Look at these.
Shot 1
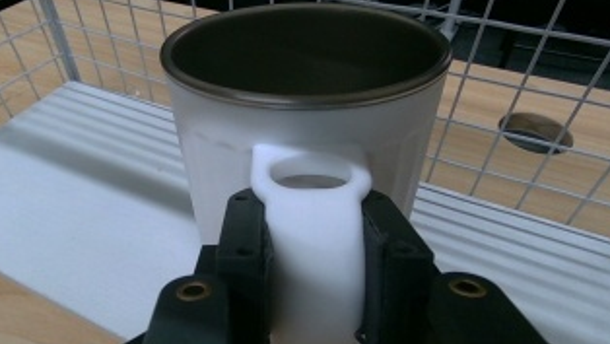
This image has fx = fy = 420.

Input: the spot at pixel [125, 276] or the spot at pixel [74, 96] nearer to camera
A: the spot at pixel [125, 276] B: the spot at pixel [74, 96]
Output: A
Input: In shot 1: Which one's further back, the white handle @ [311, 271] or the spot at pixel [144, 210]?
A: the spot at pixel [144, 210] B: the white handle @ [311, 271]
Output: A
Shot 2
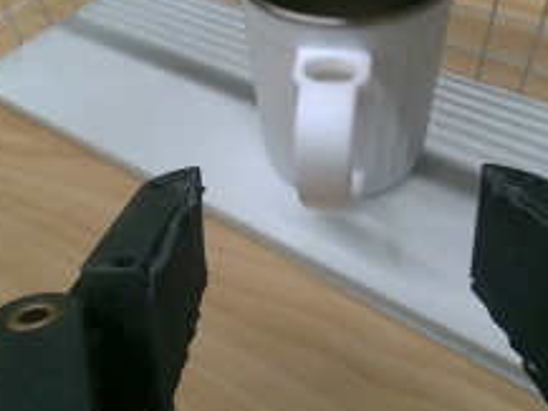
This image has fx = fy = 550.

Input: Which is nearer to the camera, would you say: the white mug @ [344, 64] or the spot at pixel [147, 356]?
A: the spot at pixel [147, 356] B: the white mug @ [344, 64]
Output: A
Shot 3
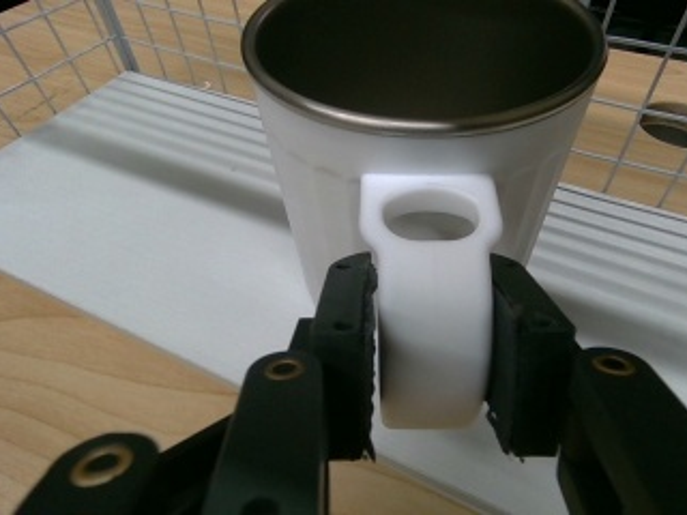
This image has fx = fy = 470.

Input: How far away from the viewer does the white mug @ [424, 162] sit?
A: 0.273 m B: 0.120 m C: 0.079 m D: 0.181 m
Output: C
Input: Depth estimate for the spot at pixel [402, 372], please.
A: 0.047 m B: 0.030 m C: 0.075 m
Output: C
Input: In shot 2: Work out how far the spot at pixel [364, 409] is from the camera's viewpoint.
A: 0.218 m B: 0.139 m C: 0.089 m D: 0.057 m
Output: A
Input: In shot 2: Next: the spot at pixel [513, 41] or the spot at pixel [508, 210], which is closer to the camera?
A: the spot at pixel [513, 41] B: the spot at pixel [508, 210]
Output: B
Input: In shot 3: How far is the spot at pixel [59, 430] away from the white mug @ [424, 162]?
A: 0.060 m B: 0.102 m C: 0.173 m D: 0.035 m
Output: C
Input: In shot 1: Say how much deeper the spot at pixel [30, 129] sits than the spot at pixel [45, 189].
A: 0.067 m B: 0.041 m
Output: B
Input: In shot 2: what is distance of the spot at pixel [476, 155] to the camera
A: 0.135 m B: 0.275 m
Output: B
